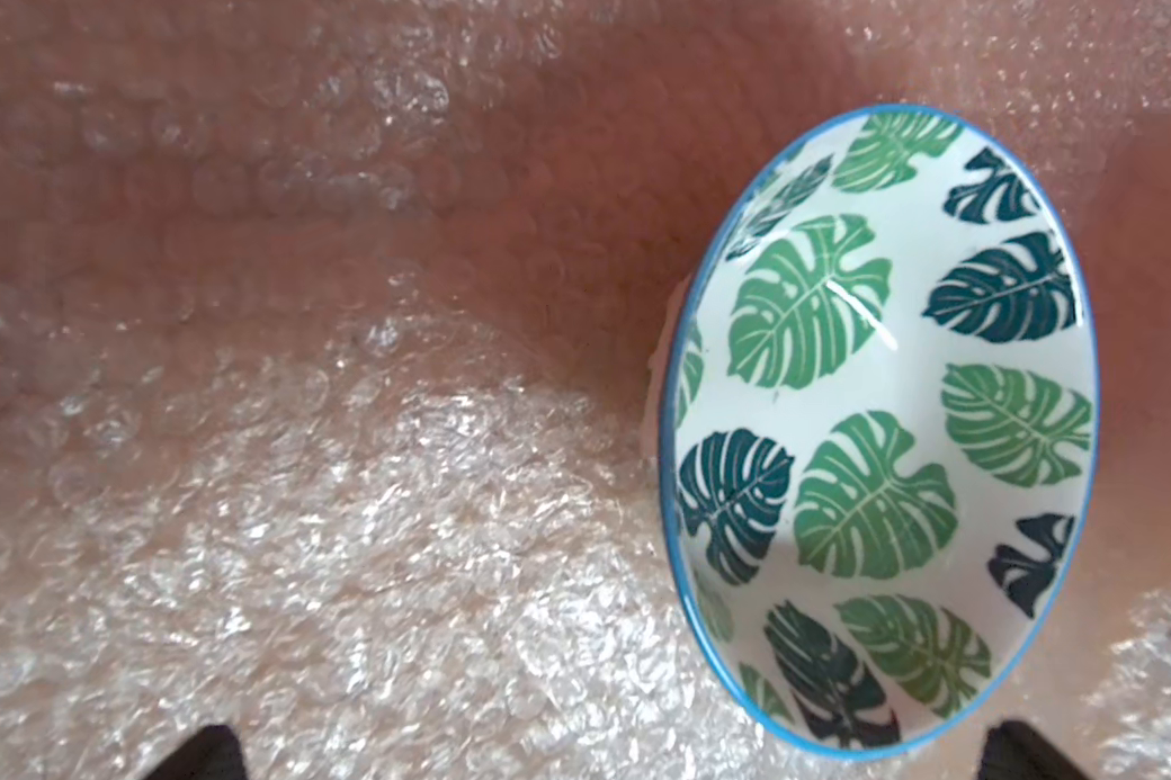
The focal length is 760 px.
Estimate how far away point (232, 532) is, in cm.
14.6
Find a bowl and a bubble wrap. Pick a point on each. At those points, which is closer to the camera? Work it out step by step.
Bowl: at (882, 352), depth ~ 19.9 cm
Bubble wrap: at (222, 57), depth ~ 13.9 cm
Compare the depths: 13.9 < 19.9
Closer to the camera: bubble wrap
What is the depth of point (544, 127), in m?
0.172
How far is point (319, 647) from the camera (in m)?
0.154
